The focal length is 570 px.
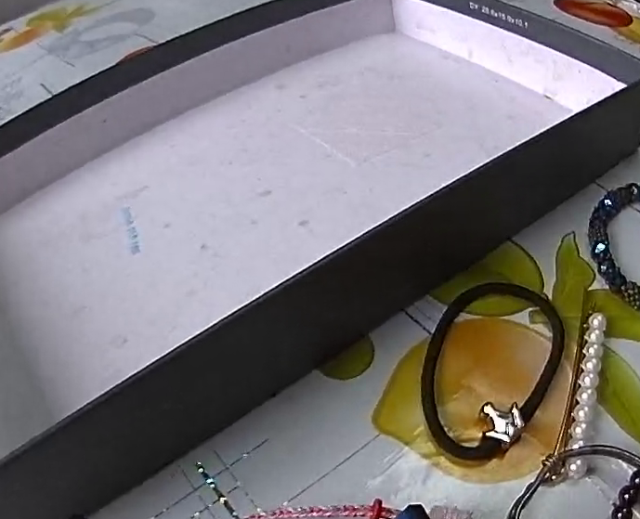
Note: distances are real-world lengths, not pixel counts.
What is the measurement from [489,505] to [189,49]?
0.234 m

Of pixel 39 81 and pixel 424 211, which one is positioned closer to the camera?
pixel 424 211

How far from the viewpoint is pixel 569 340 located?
0.163 m

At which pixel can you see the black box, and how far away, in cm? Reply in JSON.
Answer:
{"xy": [247, 213], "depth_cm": 21.3}

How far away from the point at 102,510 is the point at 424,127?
0.196 metres

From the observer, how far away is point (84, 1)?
49.4 centimetres

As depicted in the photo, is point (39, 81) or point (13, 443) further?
point (39, 81)

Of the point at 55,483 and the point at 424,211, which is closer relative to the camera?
the point at 55,483

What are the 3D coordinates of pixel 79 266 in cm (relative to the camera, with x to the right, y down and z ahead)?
(-9.0, 0.0, 20.3)

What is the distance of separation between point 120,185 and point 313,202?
8.7 cm

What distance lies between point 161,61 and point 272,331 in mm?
174

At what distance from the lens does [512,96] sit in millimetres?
263

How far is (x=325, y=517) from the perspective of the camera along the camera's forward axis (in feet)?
0.430

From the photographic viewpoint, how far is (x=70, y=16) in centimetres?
46.5

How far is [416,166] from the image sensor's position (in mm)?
224

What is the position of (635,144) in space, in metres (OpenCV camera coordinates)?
(0.140, -0.058, 0.225)

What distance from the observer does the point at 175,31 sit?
37.8cm

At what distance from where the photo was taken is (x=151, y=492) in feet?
0.456
